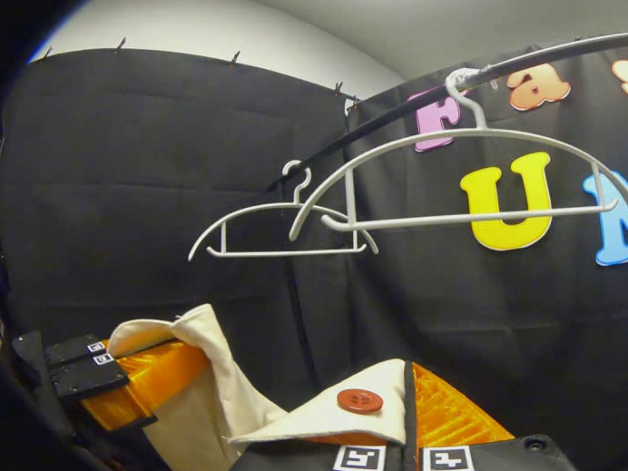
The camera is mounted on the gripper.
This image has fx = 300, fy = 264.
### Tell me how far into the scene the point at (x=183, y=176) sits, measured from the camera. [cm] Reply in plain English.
The point at (x=183, y=176) has a depth from the camera of 82cm.

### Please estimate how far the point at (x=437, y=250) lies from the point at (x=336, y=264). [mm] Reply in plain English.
The distance from the point at (x=437, y=250) to the point at (x=336, y=264) is 375mm.

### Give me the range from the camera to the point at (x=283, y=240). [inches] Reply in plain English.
Relative to the camera, the point at (x=283, y=240) sits at a depth of 37in.

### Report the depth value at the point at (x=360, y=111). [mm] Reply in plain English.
The point at (x=360, y=111) appears at a camera distance of 1265mm.

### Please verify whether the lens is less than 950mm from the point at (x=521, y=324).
yes

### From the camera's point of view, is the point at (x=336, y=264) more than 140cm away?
no

